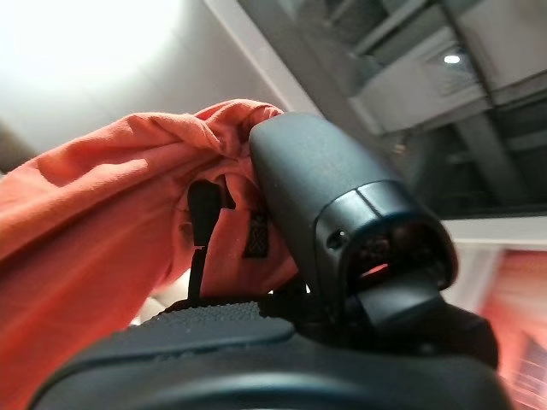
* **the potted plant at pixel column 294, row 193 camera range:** no potted plant in this image
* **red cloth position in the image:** column 111, row 223
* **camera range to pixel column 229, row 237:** 8.7 centimeters
